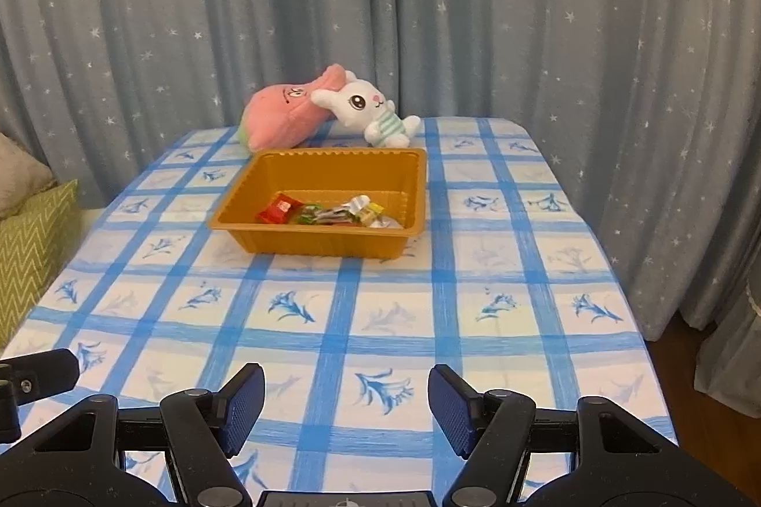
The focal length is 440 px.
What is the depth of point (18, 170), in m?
1.04
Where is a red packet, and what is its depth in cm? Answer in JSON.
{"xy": [284, 206], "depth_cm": 61.7}
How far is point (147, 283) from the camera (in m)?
0.55
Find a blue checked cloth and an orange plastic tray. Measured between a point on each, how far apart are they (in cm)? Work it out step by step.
Blue checked cloth: at (507, 290), depth ≈ 48.3 cm
Orange plastic tray: at (329, 177), depth ≈ 67.1 cm
Gap in the image plane ≈ 27.2 cm
Depth gap = 67.1 − 48.3 = 18.8 cm
Straight-line distance = √(gap in the image plane² + depth gap²) = √(27.2² + 18.8²) = 33.1 cm
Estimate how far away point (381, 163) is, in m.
0.64
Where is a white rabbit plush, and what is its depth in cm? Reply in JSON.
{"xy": [358, 104], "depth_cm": 70.7}
